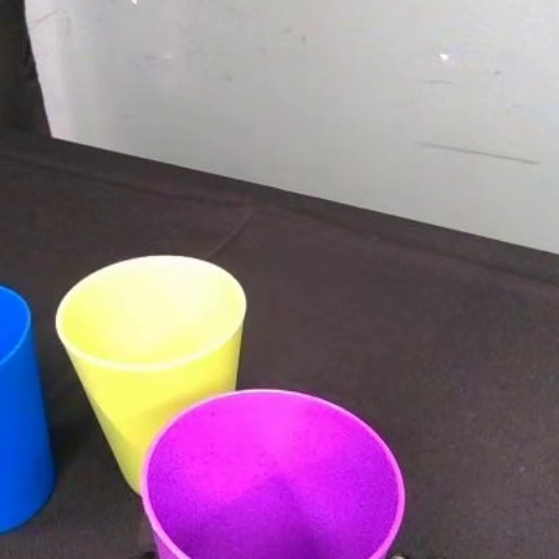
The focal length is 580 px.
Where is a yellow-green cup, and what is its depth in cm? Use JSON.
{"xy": [153, 342], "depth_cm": 23.4}
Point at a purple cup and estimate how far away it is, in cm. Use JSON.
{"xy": [269, 502], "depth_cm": 17.2}
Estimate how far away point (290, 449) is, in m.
0.17
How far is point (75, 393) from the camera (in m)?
0.28
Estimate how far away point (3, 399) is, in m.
0.18
